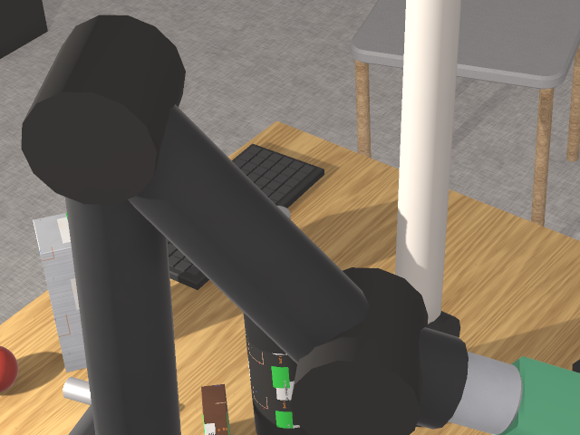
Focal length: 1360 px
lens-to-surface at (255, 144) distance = 2.03 metres
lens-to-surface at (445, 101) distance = 1.35 metres
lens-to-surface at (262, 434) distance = 1.56 metres
